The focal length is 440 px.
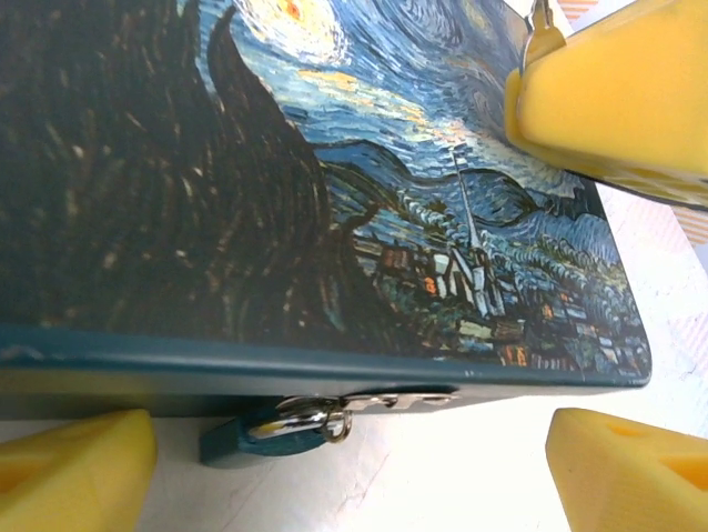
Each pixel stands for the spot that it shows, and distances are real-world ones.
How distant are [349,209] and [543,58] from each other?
5.5 centimetres

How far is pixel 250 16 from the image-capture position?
0.064 meters

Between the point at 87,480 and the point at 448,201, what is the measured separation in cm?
7.7

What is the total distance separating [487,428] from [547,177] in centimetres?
11.0

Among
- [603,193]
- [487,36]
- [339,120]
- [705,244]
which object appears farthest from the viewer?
[705,244]

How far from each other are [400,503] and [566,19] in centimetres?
63.4

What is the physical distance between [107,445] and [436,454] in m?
0.115

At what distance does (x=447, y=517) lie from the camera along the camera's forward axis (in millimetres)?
149

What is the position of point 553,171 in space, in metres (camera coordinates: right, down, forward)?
(0.053, -0.025, 0.117)

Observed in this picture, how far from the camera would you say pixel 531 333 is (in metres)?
0.082

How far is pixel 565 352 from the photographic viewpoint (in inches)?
3.44

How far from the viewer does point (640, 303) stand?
346mm

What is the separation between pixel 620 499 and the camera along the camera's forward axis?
71 mm

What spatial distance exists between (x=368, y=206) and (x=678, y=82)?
56 millimetres

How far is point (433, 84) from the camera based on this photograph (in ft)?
0.302

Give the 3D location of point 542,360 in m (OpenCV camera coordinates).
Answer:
(0.035, 0.017, 0.081)

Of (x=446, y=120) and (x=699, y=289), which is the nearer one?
(x=446, y=120)

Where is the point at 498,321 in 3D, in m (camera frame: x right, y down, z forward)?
(0.025, 0.010, 0.076)

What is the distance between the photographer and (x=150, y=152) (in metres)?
0.046

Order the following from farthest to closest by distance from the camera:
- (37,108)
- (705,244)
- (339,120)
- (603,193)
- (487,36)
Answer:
(705,244), (603,193), (487,36), (339,120), (37,108)

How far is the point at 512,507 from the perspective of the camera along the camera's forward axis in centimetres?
17.0

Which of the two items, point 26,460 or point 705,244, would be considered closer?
point 26,460

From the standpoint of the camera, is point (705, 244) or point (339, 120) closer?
point (339, 120)
